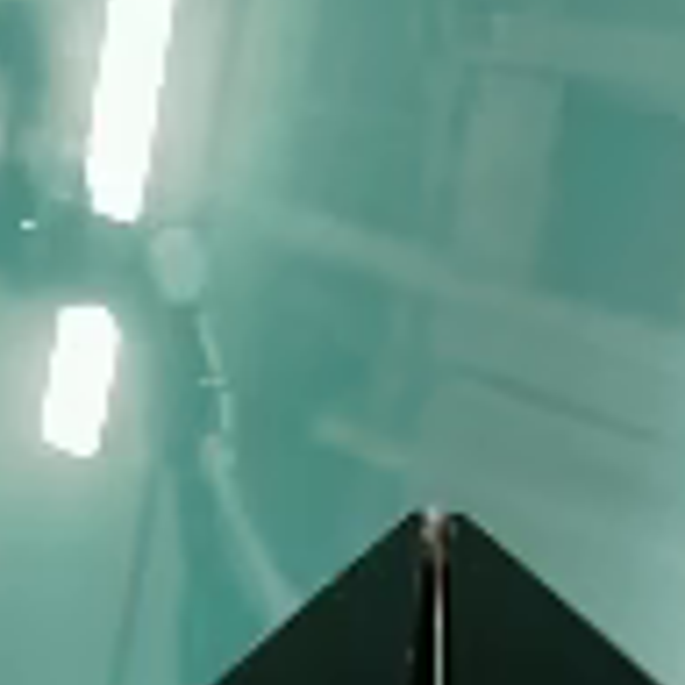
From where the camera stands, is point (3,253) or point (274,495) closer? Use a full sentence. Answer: In the depth comparison of point (3,253) and point (274,495), the closer one is point (274,495).
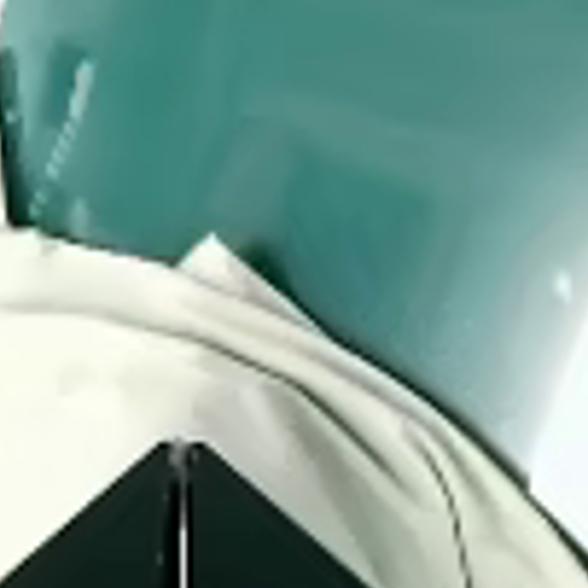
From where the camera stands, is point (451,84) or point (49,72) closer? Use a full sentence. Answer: In the depth comparison of point (451,84) and point (49,72), the closer one is point (451,84).
